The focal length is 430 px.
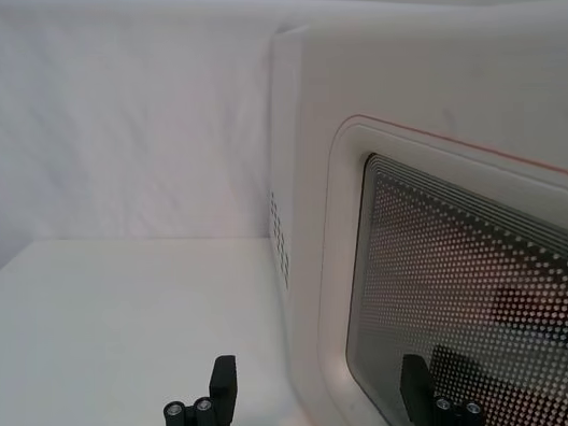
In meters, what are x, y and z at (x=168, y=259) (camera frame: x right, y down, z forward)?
(-0.139, 0.057, 0.517)

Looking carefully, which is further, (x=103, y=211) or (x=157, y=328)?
(x=103, y=211)

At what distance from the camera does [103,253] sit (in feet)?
1.722

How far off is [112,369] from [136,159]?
275 mm

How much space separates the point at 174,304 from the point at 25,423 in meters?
0.163

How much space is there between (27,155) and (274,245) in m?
0.319

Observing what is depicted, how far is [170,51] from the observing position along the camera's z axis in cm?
48.9

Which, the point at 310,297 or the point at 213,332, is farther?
the point at 213,332

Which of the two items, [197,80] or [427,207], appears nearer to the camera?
[427,207]

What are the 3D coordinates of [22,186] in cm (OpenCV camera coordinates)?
(-32.5, -3.3, 53.5)

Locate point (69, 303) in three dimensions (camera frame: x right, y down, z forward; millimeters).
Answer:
(-212, 90, 423)

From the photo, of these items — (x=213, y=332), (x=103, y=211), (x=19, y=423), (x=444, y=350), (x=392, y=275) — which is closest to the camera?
(x=444, y=350)

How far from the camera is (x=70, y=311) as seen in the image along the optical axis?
1.352 ft

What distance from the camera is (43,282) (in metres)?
0.457

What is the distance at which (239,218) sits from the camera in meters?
0.574

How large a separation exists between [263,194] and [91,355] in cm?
28.5

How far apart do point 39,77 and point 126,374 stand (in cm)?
35.5

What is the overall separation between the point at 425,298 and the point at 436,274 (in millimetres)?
12

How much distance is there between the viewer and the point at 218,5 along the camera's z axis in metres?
0.475

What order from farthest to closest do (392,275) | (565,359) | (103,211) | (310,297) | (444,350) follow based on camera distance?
(103,211)
(310,297)
(392,275)
(444,350)
(565,359)

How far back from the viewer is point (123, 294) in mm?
444

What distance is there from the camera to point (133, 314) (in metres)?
0.413

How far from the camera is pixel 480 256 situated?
153 millimetres
